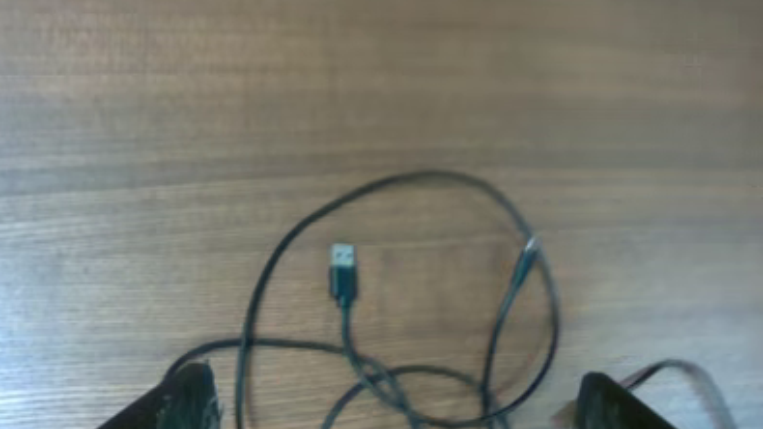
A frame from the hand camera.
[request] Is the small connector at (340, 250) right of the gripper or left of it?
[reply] left
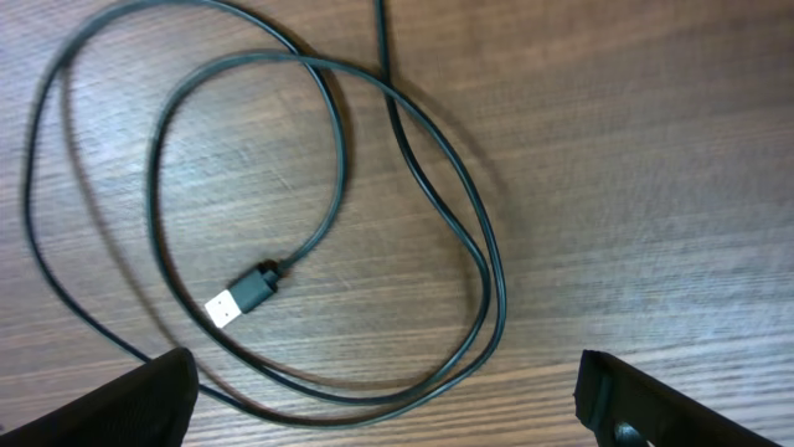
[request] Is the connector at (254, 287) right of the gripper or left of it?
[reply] left
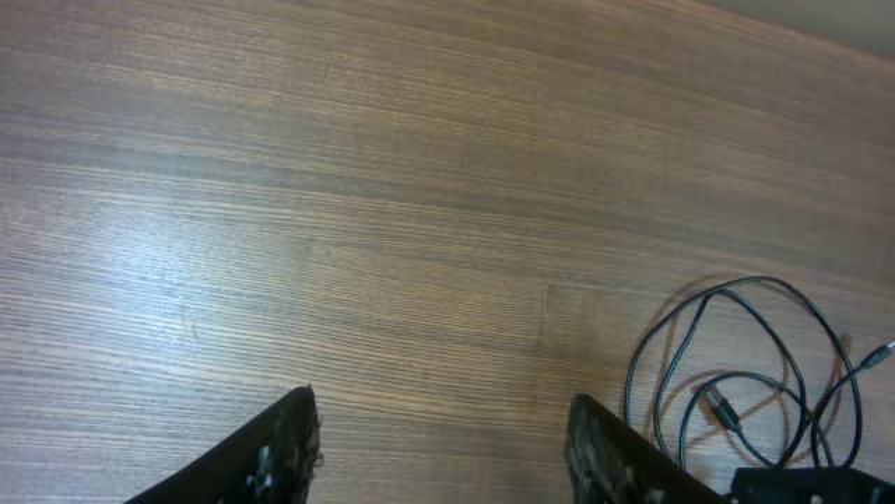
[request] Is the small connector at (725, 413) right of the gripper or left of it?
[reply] right
